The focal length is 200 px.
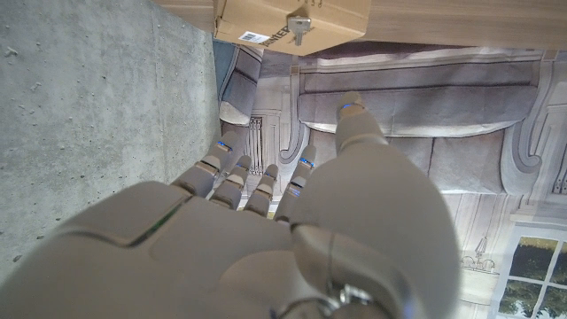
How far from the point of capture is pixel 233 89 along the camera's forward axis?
566 mm

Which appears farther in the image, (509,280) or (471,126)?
(509,280)

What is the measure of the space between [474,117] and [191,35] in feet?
2.50

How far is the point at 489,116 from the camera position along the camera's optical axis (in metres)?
0.50

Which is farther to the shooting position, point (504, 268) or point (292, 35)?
point (504, 268)

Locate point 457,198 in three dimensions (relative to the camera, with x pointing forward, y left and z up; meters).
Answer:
(0.565, -0.496, -0.086)

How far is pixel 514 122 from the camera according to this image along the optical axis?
499 millimetres

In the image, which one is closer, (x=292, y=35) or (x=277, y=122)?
(x=292, y=35)

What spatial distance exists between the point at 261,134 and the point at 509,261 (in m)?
0.82

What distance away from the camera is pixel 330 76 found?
0.57 m

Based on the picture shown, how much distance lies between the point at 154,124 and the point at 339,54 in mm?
507

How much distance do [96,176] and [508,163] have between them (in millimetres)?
949

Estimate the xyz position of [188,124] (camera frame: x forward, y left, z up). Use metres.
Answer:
(0.570, 0.280, 0.110)

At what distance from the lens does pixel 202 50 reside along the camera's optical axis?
0.57 metres

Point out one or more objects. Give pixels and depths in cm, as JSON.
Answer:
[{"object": "key", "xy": [298, 26], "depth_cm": 19.8}]

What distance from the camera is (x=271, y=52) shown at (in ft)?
1.86

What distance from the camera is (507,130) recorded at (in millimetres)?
506

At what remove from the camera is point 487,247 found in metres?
0.58
